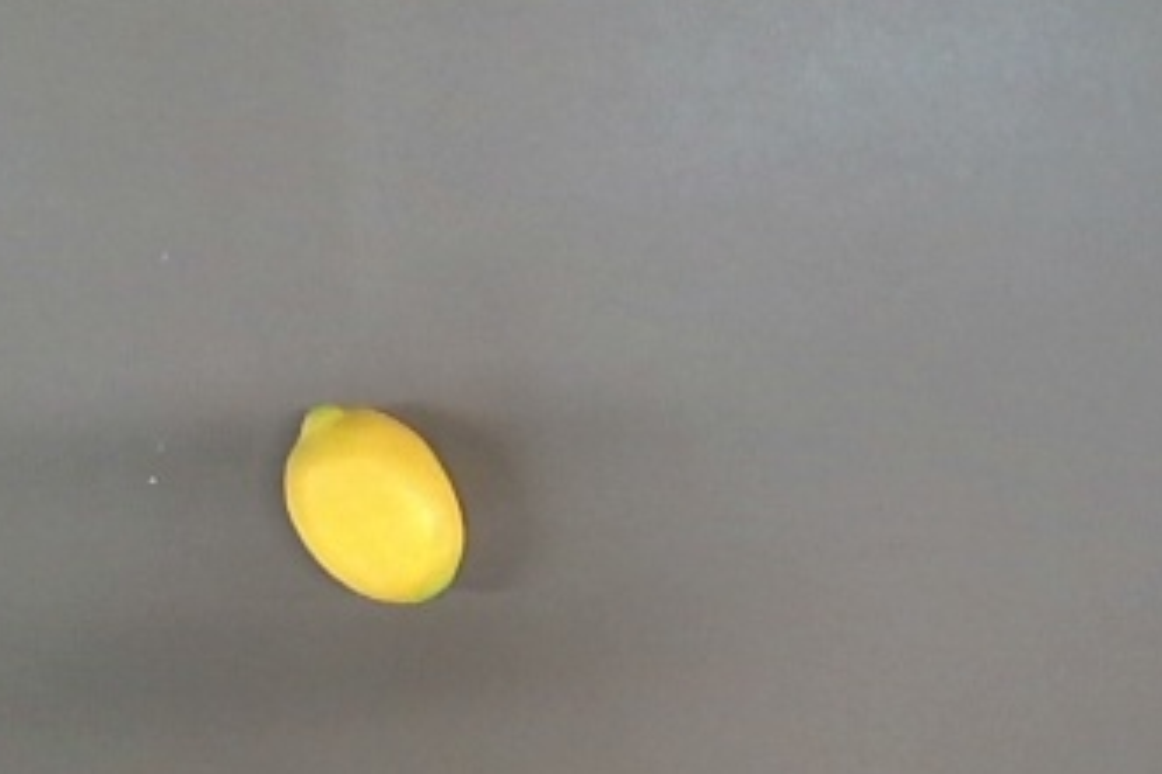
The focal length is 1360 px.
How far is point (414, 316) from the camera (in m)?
0.579
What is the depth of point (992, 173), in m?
0.565
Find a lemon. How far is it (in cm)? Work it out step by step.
Position in the image: (379, 523)
Edge pixels: (374, 411), (374, 597)
Size in the image = 597 - 411 = 186 px
True size ~ 7.5 cm
Distance from the camera = focal length * true size / size in the image = 1360 * 7.5 / 186 = 54.8 cm
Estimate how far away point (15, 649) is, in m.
0.608
